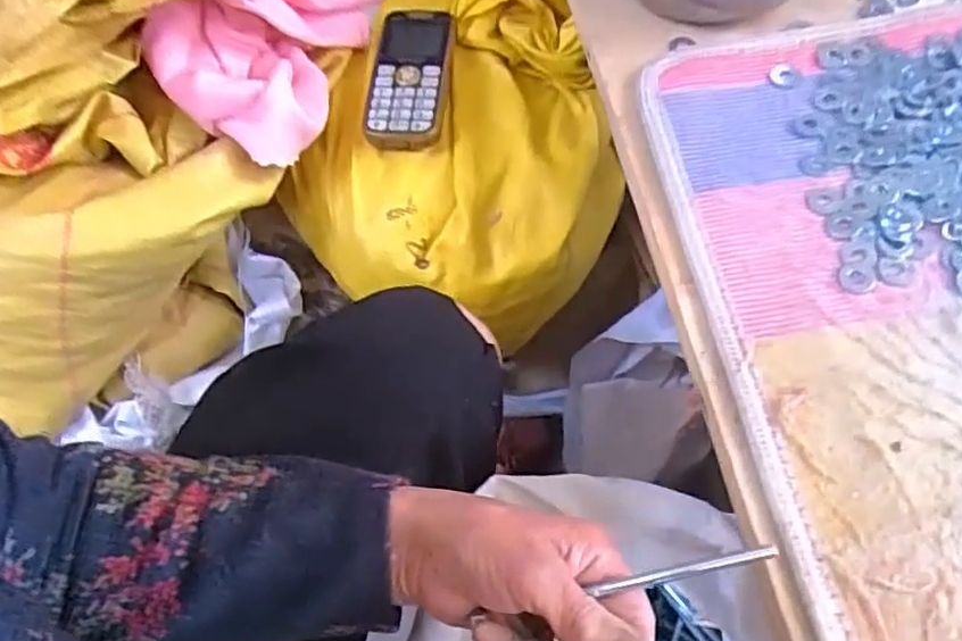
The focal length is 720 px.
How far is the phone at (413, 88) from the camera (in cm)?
54.5
